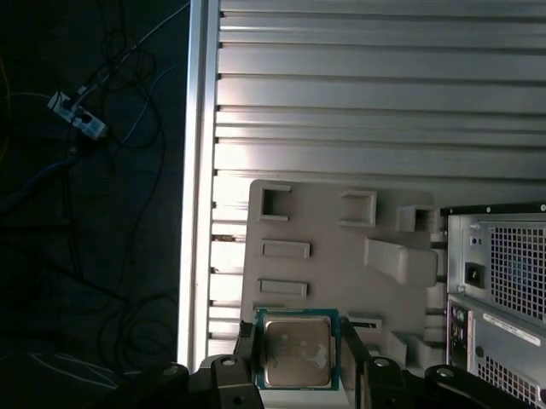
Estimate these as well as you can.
The front-to-back separation from the cpu located at x=297, y=352 back to the grey holder tray located at x=342, y=256 is 0.253 metres.
The distance from the camera to the ribbed metal worktop located at x=358, y=95 comes out to 0.410 metres.
In this photo, of the computer case located at x=502, y=281 and the spot at pixel x=77, y=265, the more distant one is the spot at pixel x=77, y=265.
The camera is separated from the spot at pixel x=41, y=209 by 1.249 metres.
The camera is separated from the spot at pixel x=204, y=109 by 0.415 metres.
